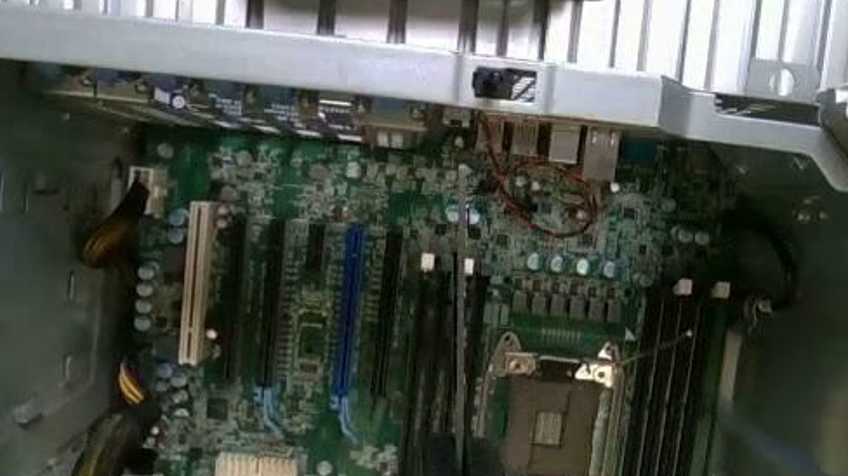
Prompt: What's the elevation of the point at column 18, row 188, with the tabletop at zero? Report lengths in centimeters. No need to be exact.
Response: It's 11 cm up.

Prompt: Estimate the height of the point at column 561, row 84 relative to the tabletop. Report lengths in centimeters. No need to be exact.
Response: It's 16 cm up.

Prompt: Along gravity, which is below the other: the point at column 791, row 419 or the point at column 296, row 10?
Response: It's the point at column 296, row 10.

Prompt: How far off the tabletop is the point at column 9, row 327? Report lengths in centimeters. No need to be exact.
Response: It's 11 cm up.

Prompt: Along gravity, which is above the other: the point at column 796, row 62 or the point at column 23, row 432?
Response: It's the point at column 23, row 432.

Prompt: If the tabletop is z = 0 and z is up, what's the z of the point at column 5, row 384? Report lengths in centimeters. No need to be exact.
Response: It's 11 cm up.

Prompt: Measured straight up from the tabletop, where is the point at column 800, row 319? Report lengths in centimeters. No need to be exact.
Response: It's 7 cm up.

